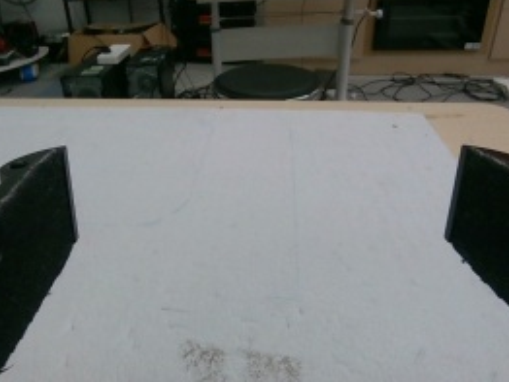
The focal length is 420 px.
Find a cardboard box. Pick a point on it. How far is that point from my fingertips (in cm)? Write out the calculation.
Where the fingertips would meet: at (249, 180), depth ~ 11.2 cm
Cardboard box: at (142, 35), depth ~ 256.7 cm
Forward = object depth - fingertip depth = 256.7 - 11.2 = 245.5 cm
Right of the fingertips ~ -44.9 cm
Down from the fingertips ~ -70.1 cm
Distance = sqrt(forward**2 + right**2 + down**2) = sqrt(245.5**2 + (-44.9)**2 + (-70.1)**2) = 259.2 cm
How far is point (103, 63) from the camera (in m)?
1.706
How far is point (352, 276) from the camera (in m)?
0.221
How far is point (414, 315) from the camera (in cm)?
19.7
